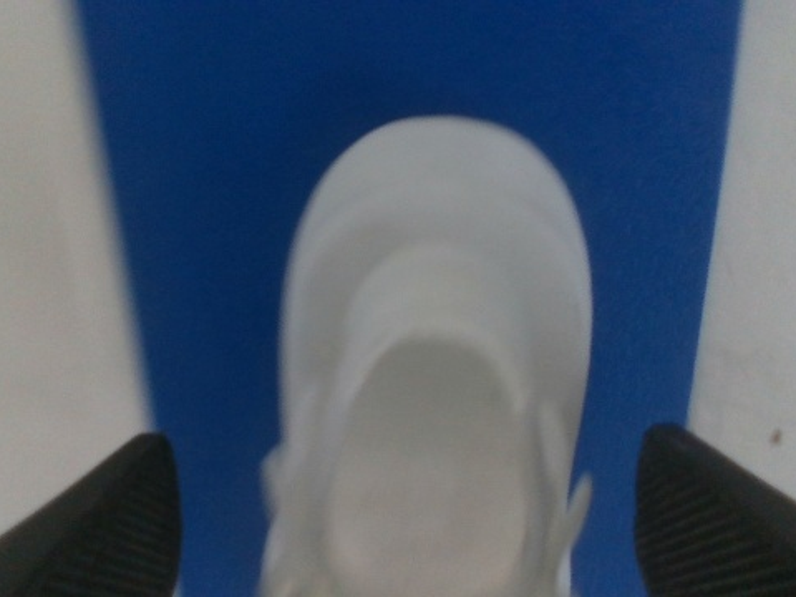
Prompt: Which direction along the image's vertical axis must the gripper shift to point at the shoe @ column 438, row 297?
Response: up

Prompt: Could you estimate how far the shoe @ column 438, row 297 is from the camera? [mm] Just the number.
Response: 142

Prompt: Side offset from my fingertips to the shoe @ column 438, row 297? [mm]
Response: 6 right

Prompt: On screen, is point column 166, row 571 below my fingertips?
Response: yes

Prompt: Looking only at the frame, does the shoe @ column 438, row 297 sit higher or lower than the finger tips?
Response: higher

